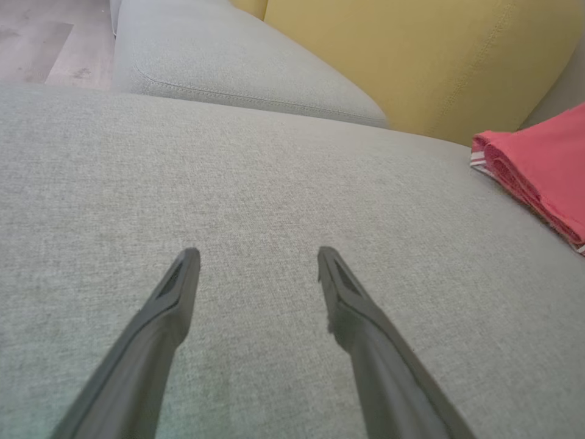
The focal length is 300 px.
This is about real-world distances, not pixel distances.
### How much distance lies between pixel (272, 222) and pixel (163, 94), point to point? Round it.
15in.

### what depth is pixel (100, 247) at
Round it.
5in.

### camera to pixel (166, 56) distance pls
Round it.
19in.

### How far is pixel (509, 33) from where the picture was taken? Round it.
23in.

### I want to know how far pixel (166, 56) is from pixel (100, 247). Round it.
19in.

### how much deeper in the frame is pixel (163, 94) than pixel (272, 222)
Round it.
11in.

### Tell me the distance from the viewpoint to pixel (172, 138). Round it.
8in.

